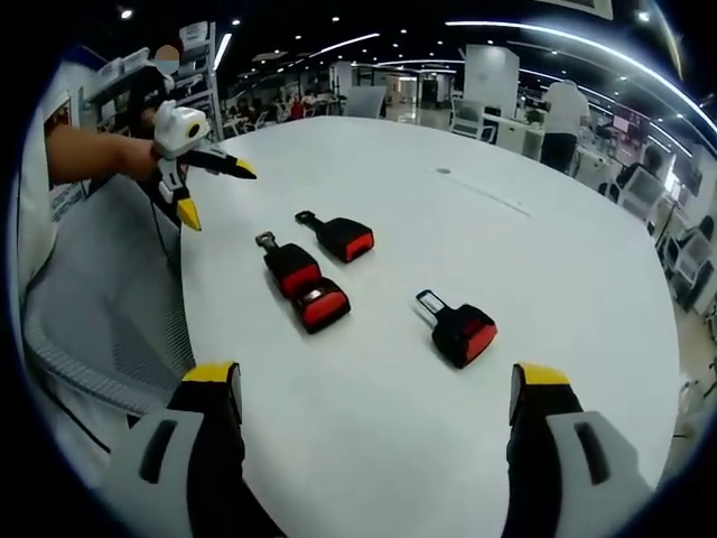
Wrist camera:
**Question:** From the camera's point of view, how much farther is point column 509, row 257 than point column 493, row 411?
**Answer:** roughly 6.8 in

